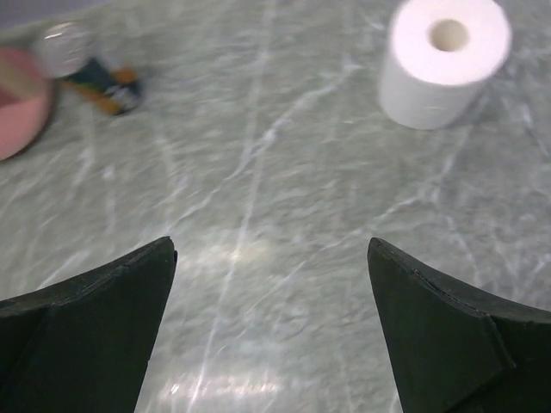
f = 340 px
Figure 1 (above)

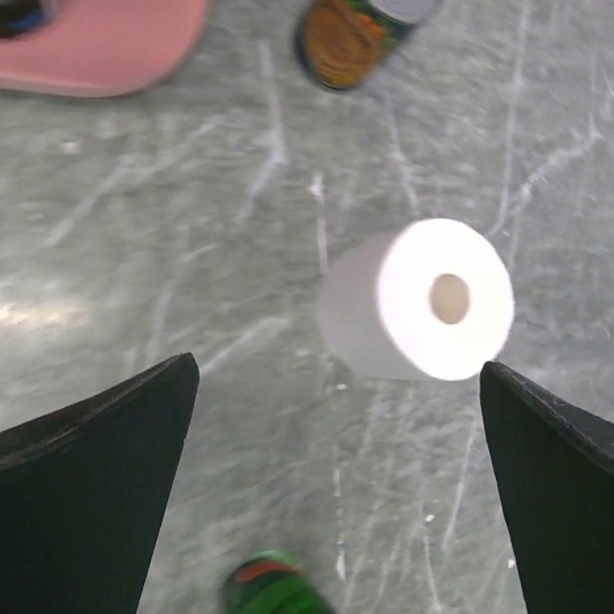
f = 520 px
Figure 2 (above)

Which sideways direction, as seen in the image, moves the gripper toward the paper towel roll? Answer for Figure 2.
right
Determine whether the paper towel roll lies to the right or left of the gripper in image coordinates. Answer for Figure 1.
right
